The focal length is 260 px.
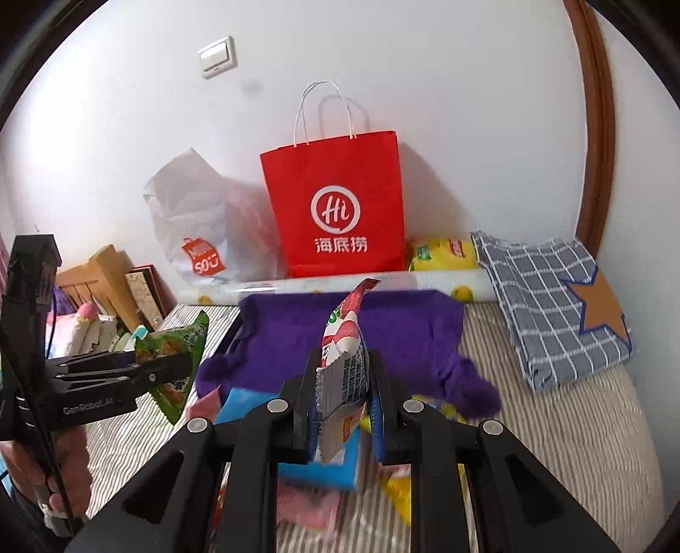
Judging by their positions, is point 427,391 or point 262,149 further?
point 262,149

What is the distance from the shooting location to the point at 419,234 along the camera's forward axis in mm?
540

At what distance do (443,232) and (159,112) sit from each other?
757mm

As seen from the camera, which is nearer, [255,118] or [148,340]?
[148,340]

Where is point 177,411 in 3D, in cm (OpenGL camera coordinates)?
(-12.7, -9.3, -15.3)

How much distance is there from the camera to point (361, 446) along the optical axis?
207mm

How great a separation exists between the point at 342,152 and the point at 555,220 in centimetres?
50.3

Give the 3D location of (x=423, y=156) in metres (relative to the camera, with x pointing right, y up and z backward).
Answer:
(0.149, 0.255, -0.443)

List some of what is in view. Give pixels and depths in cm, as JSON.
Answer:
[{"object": "red-and-white strawberry packet", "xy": [344, 353], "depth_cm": 8.6}]

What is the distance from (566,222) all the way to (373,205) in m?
0.481

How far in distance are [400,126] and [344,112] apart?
0.108 m

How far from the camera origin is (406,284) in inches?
16.54

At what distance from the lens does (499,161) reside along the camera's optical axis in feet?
1.353

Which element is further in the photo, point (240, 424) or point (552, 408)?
point (552, 408)

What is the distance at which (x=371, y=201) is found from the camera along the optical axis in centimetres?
40.2

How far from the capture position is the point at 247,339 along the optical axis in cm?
40.3

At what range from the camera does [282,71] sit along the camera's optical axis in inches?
14.34

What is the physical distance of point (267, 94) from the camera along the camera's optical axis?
39.6 centimetres
